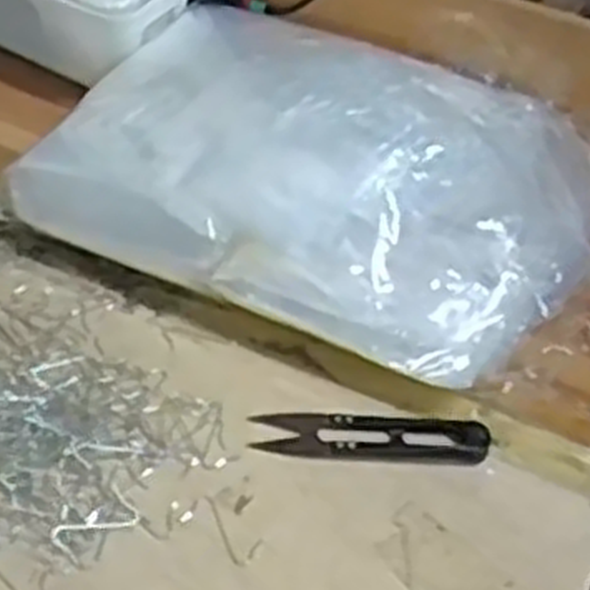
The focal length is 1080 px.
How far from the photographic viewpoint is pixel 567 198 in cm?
53.9

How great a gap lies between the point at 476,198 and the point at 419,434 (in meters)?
0.119

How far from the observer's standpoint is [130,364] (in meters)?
0.496

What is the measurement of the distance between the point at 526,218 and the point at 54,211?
0.747ft

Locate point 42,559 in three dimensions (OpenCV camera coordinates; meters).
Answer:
(-0.099, 0.104, 0.423)

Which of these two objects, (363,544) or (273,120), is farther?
(273,120)

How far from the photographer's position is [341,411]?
0.494m

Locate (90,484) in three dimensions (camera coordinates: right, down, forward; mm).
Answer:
(-85, 79, 447)

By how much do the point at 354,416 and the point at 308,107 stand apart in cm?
15.4

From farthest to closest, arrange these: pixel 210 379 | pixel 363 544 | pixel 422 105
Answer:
1. pixel 422 105
2. pixel 210 379
3. pixel 363 544

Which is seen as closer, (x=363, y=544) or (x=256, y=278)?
(x=363, y=544)

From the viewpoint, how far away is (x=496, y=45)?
1.965ft

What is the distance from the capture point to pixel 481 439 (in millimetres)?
480

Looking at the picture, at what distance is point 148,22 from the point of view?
1.986ft

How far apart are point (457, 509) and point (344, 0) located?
31.0cm

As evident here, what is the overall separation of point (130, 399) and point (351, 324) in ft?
0.342

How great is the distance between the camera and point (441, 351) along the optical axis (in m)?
0.483

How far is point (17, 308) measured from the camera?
51.2 centimetres

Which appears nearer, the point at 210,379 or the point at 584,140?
the point at 210,379

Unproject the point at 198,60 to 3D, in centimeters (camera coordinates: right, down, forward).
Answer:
(-5.1, -12.3, 56.5)

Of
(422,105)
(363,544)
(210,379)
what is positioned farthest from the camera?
(422,105)

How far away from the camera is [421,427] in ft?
1.591

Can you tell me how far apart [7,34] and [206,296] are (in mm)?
231
